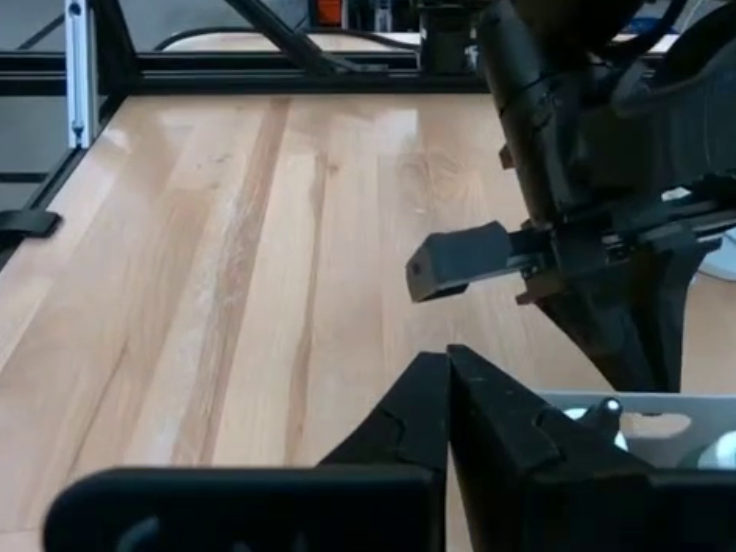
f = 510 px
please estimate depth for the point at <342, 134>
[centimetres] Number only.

51.0

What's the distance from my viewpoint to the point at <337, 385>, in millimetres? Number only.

305

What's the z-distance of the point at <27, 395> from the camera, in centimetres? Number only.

30.7

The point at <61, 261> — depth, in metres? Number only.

0.387

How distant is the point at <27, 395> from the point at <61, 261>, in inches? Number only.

4.6

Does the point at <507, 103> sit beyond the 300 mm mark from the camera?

No.

